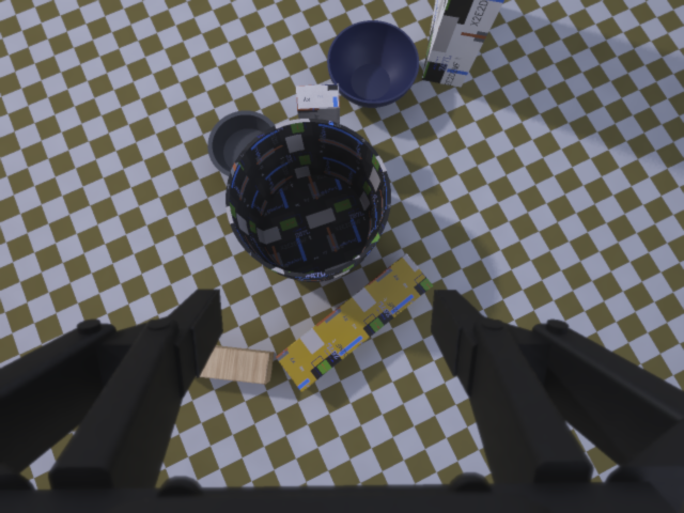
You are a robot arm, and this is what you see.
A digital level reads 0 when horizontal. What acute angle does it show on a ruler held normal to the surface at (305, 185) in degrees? 90 deg.
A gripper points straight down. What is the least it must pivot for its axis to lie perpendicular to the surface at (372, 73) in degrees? 0 deg.
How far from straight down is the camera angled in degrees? 10 deg.
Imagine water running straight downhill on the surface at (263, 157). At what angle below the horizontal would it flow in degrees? 87 deg.
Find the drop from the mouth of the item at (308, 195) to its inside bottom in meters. 0.087 meters.
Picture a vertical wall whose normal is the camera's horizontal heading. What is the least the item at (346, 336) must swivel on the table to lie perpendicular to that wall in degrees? 51 deg.
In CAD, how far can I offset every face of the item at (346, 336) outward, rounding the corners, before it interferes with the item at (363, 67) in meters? 0.136 meters.
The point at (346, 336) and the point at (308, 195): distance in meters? 0.136 meters.
